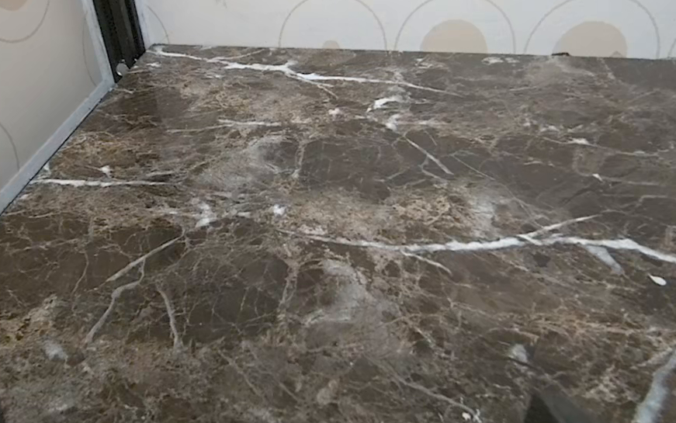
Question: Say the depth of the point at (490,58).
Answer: ~43.3 cm.

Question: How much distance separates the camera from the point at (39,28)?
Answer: ~38.9 cm.

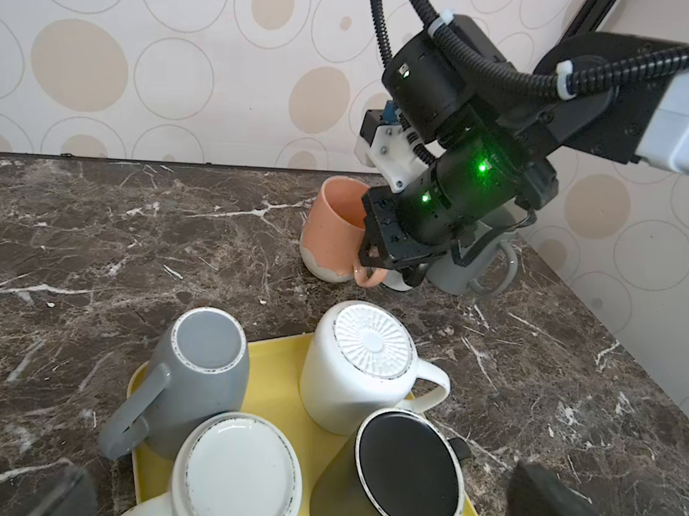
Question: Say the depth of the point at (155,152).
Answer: ~58.5 cm.

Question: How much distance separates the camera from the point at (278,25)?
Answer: ~55.2 cm.

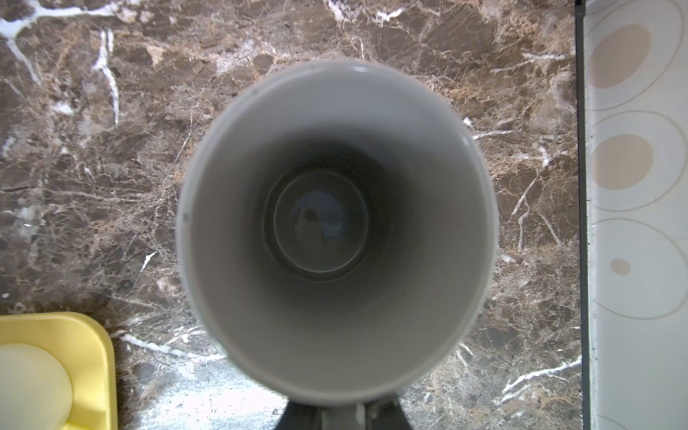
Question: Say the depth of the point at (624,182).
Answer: ~26.9 cm.

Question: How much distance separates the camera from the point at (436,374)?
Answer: ~22.5 cm.

